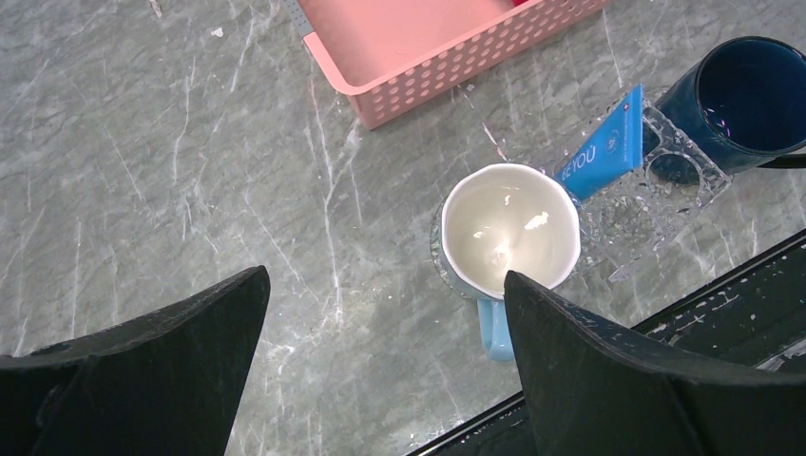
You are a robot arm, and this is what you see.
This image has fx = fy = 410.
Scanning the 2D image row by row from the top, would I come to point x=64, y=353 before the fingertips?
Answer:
nope
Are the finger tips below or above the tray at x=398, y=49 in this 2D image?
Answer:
below
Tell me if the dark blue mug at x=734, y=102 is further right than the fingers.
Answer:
yep
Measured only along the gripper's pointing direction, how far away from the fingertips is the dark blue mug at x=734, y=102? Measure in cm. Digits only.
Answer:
21.6
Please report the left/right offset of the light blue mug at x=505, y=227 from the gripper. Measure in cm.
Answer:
8.1 to the right
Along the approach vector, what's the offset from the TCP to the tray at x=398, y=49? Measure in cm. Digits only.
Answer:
30.5
